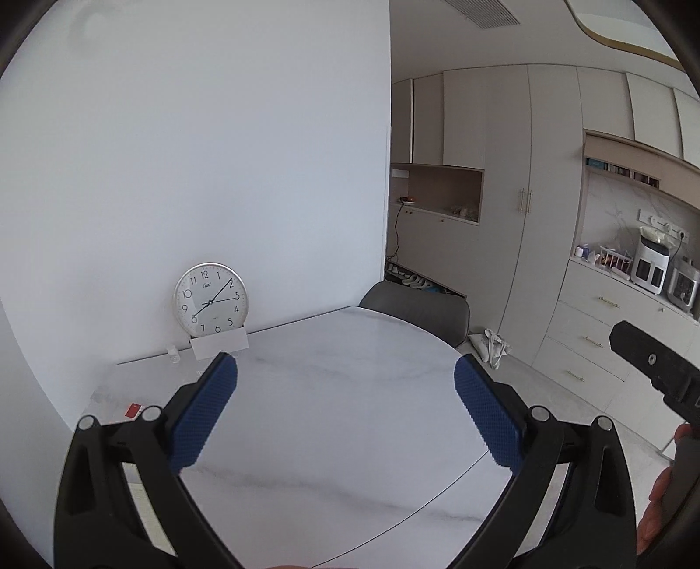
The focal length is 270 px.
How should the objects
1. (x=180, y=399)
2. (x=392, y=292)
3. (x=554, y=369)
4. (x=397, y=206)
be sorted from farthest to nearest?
(x=397, y=206)
(x=554, y=369)
(x=392, y=292)
(x=180, y=399)

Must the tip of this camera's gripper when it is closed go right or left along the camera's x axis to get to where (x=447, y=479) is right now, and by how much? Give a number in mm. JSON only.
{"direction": "right", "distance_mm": 221}

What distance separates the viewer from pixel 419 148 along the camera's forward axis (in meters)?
2.208

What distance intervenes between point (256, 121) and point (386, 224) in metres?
0.656

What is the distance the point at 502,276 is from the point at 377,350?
143.5cm

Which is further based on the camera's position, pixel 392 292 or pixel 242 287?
pixel 392 292

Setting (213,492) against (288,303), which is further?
(288,303)

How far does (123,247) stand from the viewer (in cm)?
60.8

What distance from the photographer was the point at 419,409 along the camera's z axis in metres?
0.633

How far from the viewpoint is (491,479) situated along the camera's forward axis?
0.409m

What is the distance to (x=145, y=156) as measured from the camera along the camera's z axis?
549mm

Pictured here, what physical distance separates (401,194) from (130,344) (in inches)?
108.54

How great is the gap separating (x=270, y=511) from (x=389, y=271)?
2.775m

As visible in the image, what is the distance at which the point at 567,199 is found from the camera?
3.880 ft

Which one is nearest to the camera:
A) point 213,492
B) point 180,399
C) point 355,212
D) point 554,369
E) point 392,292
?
point 180,399

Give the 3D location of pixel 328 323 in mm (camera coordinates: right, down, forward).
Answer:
(-59, 144, 1022)

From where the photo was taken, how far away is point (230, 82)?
579mm

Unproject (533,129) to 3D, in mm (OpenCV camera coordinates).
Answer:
(1243, -1027, 1216)

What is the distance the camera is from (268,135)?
717 millimetres

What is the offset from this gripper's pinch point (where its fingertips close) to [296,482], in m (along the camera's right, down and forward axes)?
(-0.098, 0.374, 0.312)

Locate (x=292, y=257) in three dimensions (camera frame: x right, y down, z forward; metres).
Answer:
(-0.183, -0.098, 0.931)

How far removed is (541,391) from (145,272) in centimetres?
231.0

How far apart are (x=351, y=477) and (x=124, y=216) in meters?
0.908

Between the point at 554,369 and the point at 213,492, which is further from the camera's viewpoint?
the point at 554,369

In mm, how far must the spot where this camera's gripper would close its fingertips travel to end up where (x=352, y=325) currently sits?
887

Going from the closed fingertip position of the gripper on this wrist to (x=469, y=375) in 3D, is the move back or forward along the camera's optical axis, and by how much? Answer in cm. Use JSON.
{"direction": "back", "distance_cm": 3.0}

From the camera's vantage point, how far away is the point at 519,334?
171.4 centimetres
